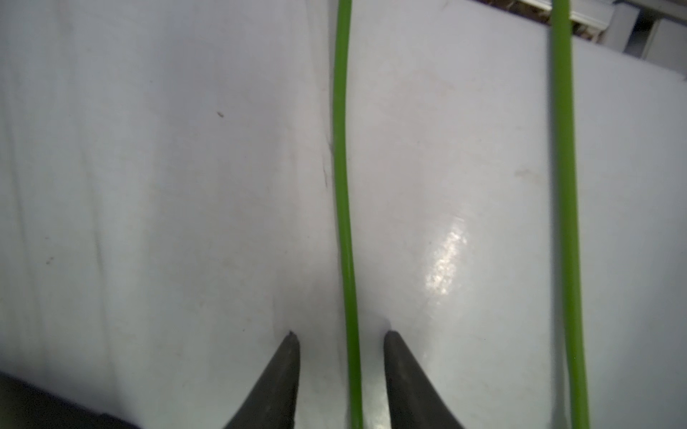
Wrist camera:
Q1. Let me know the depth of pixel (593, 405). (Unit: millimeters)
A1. About 96 mm

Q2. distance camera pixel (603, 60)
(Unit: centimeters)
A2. About 9.0 cm

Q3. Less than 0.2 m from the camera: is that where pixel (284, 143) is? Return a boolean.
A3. True

